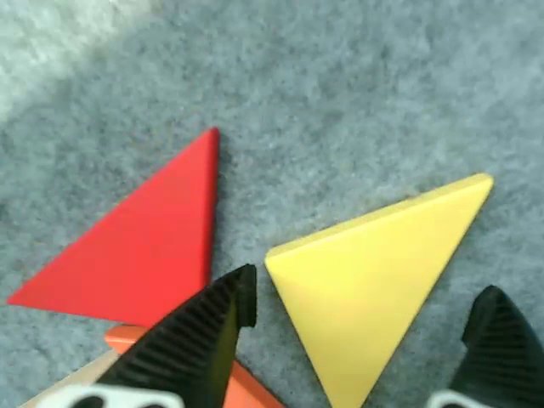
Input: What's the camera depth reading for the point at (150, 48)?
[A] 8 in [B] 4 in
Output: [B] 4 in
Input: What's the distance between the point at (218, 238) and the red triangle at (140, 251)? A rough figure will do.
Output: 1 in
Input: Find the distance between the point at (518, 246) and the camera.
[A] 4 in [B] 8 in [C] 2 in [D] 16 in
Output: [A] 4 in
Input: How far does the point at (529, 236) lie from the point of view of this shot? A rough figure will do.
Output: 4 in
